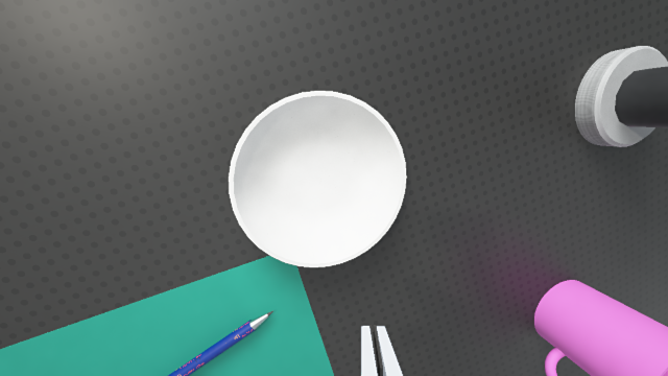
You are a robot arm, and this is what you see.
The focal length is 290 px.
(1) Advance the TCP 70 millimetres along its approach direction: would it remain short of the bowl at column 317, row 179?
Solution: Yes.
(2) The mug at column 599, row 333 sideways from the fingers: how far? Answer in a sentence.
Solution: To line the gripper up with the mug at column 599, row 333, it needs to move 228 millimetres to the right.
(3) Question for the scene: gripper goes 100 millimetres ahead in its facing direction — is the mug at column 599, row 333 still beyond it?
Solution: Yes.
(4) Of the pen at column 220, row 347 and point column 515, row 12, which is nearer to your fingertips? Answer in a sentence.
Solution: The hand is nearer to either the pen at column 220, row 347 or point column 515, row 12, and that one is the pen at column 220, row 347.
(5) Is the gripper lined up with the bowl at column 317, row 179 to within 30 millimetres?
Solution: No.
